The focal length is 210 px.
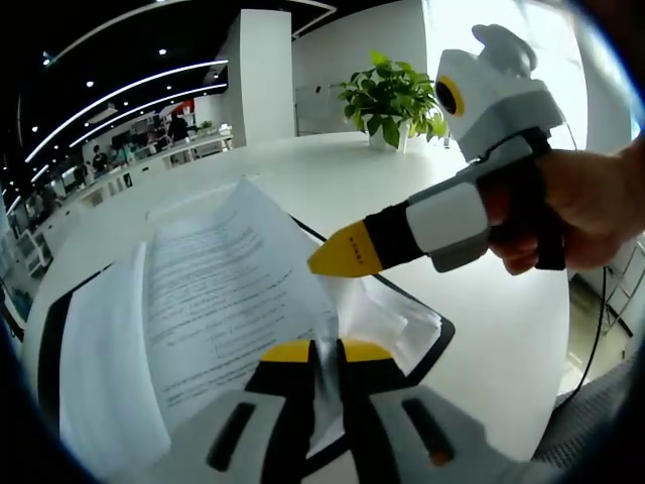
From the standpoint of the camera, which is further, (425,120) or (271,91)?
(271,91)

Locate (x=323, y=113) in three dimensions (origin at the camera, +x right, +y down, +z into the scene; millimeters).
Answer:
(-46, -1936, 2793)

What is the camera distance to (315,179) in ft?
1.307

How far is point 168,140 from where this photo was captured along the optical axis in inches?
122.78

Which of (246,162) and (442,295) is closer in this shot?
(442,295)

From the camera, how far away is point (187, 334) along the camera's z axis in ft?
0.371

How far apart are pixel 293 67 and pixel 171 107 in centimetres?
410.6

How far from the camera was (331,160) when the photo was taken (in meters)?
0.532

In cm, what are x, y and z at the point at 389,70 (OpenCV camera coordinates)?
(20.8, -56.3, 50.5)

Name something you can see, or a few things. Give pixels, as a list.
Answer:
- potted plant (388, 101)

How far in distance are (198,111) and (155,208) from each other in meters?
6.648

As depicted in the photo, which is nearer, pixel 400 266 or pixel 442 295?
pixel 442 295

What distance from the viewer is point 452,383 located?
9.4cm

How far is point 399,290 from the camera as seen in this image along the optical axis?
0.165 metres

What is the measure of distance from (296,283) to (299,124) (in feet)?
12.234

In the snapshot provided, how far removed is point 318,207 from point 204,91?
23.212 ft

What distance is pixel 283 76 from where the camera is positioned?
2137 mm

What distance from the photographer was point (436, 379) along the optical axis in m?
0.099
